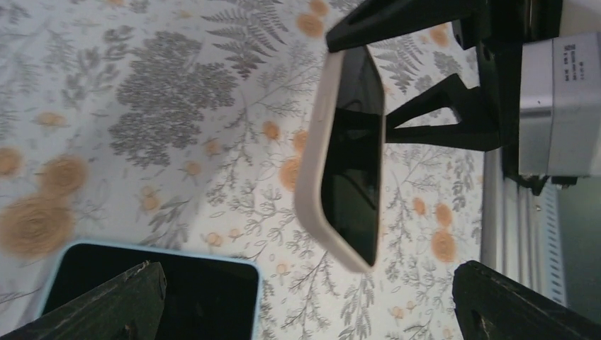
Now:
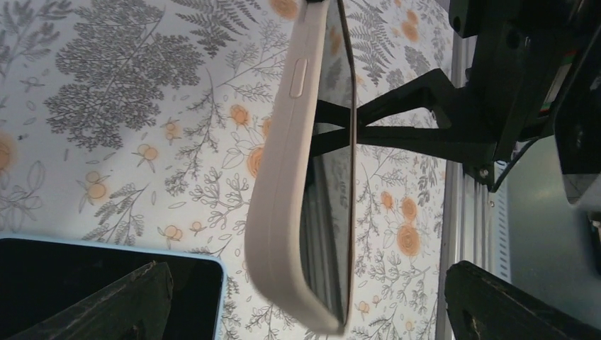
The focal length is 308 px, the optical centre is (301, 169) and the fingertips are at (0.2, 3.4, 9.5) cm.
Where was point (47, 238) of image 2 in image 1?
[112, 243]
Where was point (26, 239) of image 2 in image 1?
[95, 244]
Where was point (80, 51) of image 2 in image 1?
[135, 84]
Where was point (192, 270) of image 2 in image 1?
[230, 273]
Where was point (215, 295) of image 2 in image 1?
[252, 296]
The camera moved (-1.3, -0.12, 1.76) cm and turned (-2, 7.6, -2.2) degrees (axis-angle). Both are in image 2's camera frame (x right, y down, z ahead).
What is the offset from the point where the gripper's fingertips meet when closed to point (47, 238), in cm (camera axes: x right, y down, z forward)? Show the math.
In image 1: (112, 243)
Lens distortion: small
Without the rotation = (112, 243) rotated by (2, -7.6, 2.2) degrees = (49, 230)
Disparity in y = 230 − 238 = -8 px, too small to triangulate
Depth ≈ 19.8 cm
Right of the camera ≈ -16.6 cm
Down from the camera ≈ 4.5 cm
Offset = (right, down, depth) − fingertips = (-16.6, 4.5, 19.8) − (0.2, 3.4, 9.5) = (-16.8, 1.1, 10.3) cm
If I closed now, would that point be between the fingertips? no
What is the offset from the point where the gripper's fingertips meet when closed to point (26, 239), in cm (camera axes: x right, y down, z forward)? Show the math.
In image 1: (95, 244)
Lens distortion: small
Without the rotation = (95, 244) rotated by (2, -7.6, 2.2) degrees = (29, 231)
Disparity in y = 231 − 239 = -8 px, too small to triangulate
Depth ≈ 18.8 cm
Right of the camera ≈ -17.0 cm
Down from the camera ≈ 4.4 cm
Offset = (right, down, depth) − fingertips = (-17.0, 4.4, 18.8) − (0.2, 3.4, 9.5) = (-17.2, 1.0, 9.3) cm
If I closed now, would that point be between the fingertips? no
